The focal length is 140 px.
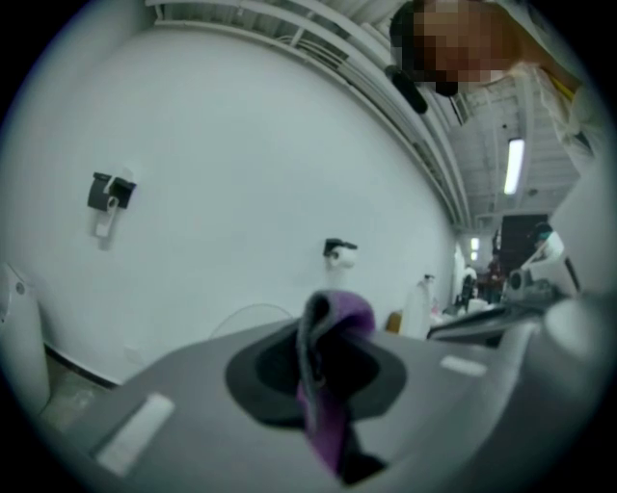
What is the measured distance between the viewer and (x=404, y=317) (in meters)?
0.741

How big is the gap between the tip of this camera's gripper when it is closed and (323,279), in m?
0.686

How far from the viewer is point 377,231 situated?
102.4 centimetres

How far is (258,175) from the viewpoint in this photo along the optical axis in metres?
0.598

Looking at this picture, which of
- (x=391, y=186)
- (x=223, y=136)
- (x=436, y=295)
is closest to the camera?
(x=223, y=136)

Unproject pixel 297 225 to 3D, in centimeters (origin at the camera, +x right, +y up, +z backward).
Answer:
(-5.7, 10.5, -69.9)

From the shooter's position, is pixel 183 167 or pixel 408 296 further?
pixel 408 296

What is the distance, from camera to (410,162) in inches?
56.46

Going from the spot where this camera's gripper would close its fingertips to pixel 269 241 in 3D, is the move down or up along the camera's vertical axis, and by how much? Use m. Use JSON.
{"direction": "up", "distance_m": 0.080}

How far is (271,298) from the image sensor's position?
63.6 cm

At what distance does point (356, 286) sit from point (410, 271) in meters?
0.876

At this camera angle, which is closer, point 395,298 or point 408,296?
point 408,296

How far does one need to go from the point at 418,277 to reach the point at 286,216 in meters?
1.750

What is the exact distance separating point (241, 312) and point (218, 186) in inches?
19.68

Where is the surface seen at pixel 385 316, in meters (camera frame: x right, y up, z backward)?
(0.670, -0.613, -1.123)

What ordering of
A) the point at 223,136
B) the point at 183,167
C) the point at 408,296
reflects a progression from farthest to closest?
the point at 408,296 > the point at 223,136 > the point at 183,167

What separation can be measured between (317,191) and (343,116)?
733 millimetres

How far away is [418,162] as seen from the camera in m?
1.452

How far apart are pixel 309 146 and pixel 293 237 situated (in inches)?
20.94

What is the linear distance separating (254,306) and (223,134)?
72.9 cm

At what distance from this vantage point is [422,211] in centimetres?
156.7

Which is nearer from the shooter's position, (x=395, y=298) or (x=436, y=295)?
(x=395, y=298)

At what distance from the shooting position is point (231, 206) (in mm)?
547

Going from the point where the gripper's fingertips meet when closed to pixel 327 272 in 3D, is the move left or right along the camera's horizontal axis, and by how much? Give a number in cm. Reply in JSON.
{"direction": "right", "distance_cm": 9.3}

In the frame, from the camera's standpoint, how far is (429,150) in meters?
1.316

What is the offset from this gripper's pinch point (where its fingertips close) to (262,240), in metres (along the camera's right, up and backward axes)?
(-0.211, 0.084, -0.506)

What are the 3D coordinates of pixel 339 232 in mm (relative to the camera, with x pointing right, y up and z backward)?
(180, 86, -835)
